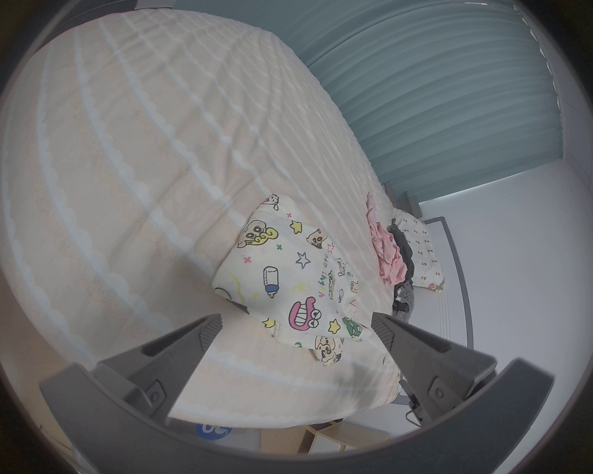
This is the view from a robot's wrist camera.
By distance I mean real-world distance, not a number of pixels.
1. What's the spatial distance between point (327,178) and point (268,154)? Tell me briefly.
I'd say 22.3 cm.
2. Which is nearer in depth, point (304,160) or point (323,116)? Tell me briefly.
Point (304,160) is closer.
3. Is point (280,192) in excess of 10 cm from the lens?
yes
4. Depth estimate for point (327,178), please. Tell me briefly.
It's roughly 45.3 cm from the lens.
